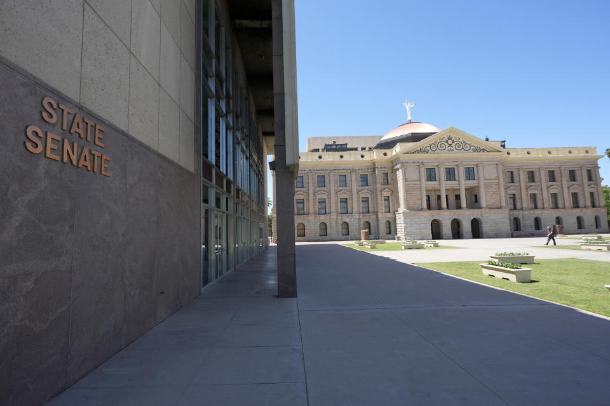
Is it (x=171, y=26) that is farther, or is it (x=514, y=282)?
(x=514, y=282)

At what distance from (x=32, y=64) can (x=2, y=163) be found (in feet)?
3.91

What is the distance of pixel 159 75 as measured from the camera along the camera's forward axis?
6590 mm

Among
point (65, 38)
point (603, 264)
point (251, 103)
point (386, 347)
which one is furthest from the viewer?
point (251, 103)

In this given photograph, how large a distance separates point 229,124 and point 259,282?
7.26m

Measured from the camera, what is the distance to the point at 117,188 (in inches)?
192

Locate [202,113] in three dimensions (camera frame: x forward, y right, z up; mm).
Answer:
(10148, -3350, 2915)

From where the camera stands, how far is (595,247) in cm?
2225

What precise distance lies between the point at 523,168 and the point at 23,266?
218 ft

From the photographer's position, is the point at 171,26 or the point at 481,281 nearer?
the point at 171,26

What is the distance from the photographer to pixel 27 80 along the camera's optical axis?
326 centimetres

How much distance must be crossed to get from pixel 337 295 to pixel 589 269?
1086cm

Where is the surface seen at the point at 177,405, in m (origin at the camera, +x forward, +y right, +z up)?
(3.34, -1.37, -2.18)

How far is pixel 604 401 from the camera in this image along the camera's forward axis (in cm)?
325

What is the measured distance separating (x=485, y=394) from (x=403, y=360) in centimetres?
113

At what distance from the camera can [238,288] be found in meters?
10.3

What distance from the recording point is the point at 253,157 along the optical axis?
24.4 metres

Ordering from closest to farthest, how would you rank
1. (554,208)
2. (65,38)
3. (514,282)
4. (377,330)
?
(65,38)
(377,330)
(514,282)
(554,208)

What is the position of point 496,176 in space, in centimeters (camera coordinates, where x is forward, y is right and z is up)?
(5134, 3164, 446)

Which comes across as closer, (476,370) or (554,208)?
(476,370)

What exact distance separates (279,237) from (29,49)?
6595 mm

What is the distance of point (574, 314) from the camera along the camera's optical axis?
21.1 ft

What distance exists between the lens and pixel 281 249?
29.2 ft
